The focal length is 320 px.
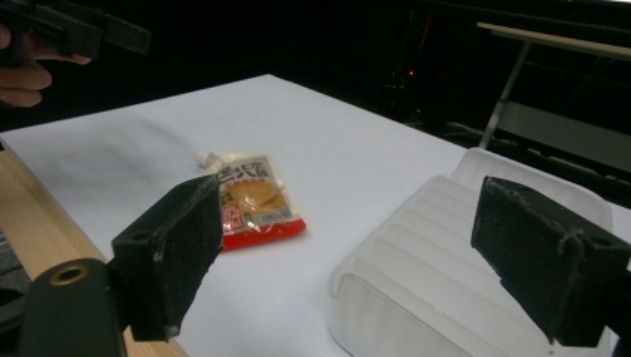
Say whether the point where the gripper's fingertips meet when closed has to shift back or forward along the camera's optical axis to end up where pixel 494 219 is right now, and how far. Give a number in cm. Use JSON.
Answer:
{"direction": "back", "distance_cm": 2.5}

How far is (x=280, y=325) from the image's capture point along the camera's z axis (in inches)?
9.92

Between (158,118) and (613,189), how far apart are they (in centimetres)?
225.0

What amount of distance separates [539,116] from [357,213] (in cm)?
172.4

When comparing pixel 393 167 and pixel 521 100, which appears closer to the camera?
pixel 393 167

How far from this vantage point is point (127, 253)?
2.44 inches

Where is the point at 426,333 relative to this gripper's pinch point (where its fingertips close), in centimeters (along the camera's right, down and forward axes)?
(5.0, 7.5, 5.6)

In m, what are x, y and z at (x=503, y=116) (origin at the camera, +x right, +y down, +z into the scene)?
(1.019, -0.332, 1.737)

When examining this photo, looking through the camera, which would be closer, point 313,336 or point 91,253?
point 313,336

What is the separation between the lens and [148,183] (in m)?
0.383

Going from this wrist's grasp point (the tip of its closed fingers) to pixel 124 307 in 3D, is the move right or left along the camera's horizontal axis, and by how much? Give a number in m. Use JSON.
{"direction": "left", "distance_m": 0.048}

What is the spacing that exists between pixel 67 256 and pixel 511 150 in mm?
2246

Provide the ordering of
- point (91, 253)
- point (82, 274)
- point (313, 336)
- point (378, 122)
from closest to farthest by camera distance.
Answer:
point (82, 274) < point (313, 336) < point (91, 253) < point (378, 122)

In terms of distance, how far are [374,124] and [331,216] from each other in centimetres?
28.0

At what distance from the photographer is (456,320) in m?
0.223

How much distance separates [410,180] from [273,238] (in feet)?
0.719

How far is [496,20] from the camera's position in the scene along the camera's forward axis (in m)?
1.256

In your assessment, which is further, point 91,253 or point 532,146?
point 532,146

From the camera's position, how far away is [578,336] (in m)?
0.067

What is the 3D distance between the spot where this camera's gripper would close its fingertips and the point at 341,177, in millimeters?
323

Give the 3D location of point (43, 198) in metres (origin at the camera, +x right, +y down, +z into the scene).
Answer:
(-0.309, 0.023, 0.365)

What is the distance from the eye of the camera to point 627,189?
175.8 cm

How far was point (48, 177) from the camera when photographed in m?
0.372

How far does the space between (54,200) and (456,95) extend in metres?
2.092

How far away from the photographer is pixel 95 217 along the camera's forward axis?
0.327 m

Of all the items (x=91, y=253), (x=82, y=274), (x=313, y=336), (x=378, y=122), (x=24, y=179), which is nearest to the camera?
(x=82, y=274)

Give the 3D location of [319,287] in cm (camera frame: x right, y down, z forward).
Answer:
(0.4, 9.6, 28.4)
